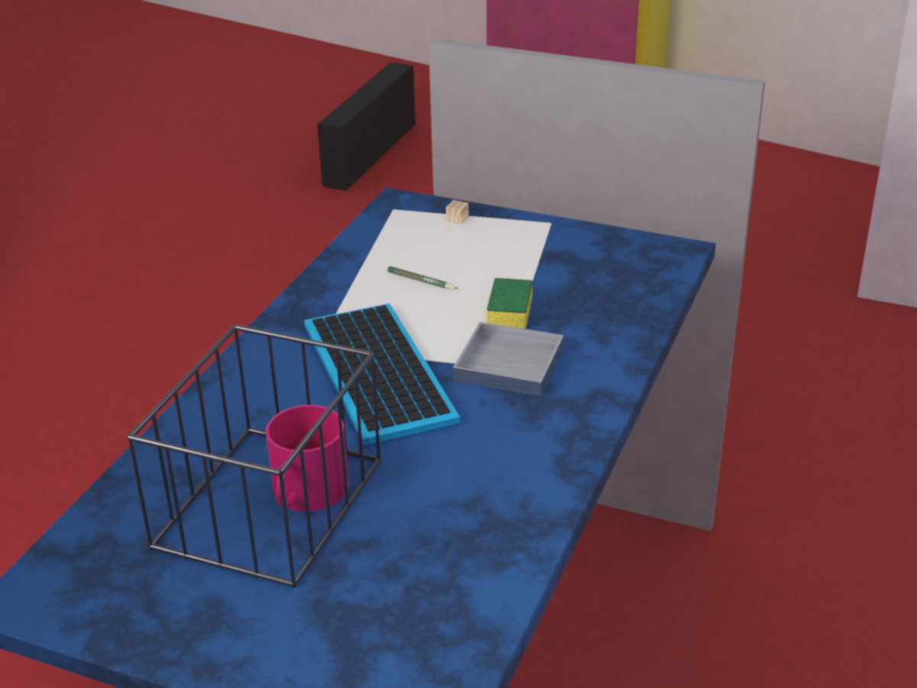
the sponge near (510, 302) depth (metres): 1.9
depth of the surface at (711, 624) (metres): 2.5
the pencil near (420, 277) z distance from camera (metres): 2.0
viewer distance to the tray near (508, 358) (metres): 1.8
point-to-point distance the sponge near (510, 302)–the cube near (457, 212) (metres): 0.3
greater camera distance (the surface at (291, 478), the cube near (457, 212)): cube near (457, 212)
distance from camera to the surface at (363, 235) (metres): 2.1
